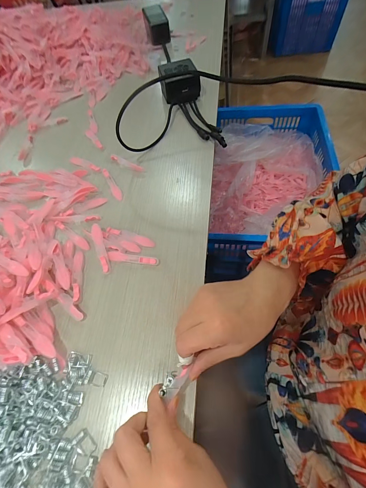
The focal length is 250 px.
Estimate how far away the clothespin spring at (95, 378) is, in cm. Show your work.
Endpoints: (89, 377), (106, 383)
Real span ~ 2.0 cm
Span in pixels = sqrt((106 - 89)**2 + (383 - 377)**2) = 18 px
Distance = focal length * real span / span in pixels = 250 * 2.0 / 18 = 27.8 cm
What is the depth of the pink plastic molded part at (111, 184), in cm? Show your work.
Endpoints: (101, 170), (121, 200)
Real span ~ 6.2 cm
Span in pixels = sqrt((121 - 101)**2 + (200 - 170)**2) = 36 px
Distance = focal length * real span / span in pixels = 250 * 6.2 / 36 = 43.1 cm
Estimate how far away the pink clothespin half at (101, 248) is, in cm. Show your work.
Endpoints: (94, 223), (105, 273)
Real span ~ 7.4 cm
Span in pixels = sqrt((105 - 94)**2 + (273 - 223)**2) = 51 px
Distance = focal length * real span / span in pixels = 250 * 7.4 / 51 = 36.3 cm
